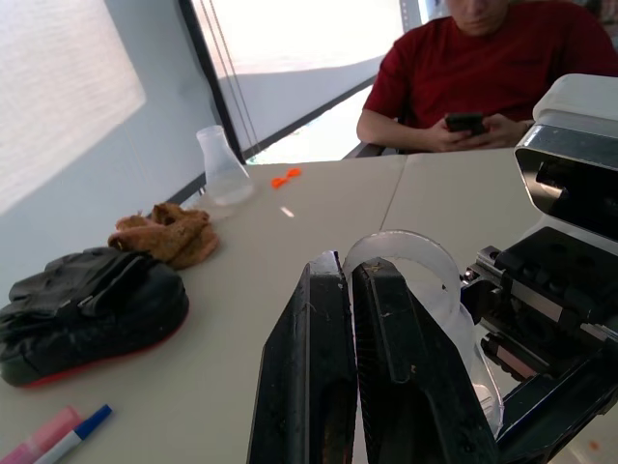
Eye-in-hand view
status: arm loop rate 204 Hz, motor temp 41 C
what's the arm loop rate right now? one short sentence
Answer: The arm loop rate is 204 Hz.
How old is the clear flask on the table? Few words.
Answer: Can't tell from a photo.
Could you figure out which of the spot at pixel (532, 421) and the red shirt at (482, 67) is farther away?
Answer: the red shirt at (482, 67)
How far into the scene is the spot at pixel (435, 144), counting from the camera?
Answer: about 94.7 cm
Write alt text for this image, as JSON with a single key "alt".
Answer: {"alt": "Wrist camera view of a robot gripper over a pale table with a flask, a brown cloth and a black padded item, and a person in a red shirt looking at a phone"}
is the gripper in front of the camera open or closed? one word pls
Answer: Closed
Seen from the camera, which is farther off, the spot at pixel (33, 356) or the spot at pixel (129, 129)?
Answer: the spot at pixel (129, 129)
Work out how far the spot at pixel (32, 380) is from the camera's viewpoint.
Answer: about 41.5 cm
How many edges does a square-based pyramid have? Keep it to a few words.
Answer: Eight edges.
